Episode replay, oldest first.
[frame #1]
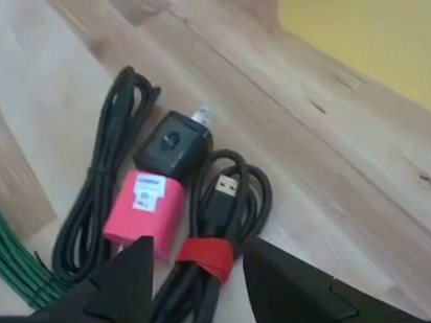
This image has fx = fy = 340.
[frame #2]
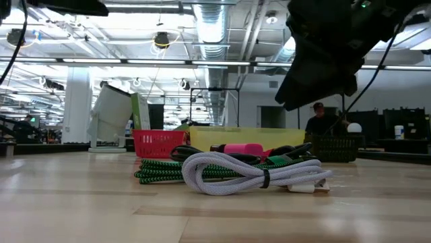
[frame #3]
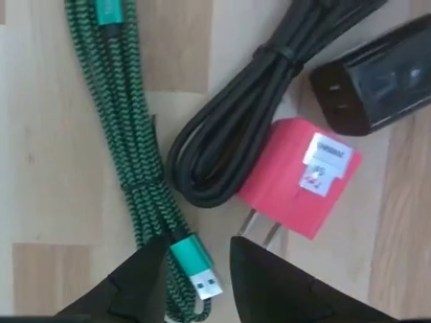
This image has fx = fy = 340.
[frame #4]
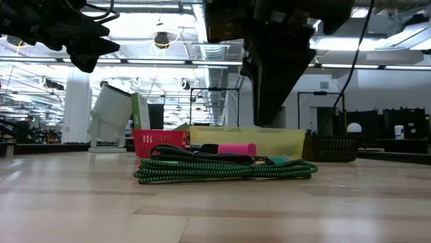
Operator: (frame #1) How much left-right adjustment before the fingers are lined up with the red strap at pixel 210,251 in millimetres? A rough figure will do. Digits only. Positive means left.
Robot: -10
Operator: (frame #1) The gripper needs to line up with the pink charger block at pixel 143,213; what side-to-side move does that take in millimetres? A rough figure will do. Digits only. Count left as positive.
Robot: 23
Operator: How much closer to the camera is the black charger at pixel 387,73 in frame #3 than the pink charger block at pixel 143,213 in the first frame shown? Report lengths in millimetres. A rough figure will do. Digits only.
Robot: 52
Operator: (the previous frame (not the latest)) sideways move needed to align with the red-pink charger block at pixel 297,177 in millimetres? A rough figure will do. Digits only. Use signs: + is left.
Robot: -38
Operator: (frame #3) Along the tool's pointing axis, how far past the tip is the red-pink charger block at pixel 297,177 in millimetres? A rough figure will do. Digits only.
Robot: 26
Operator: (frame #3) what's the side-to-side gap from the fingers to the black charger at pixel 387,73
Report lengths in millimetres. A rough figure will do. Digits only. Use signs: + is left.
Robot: -70
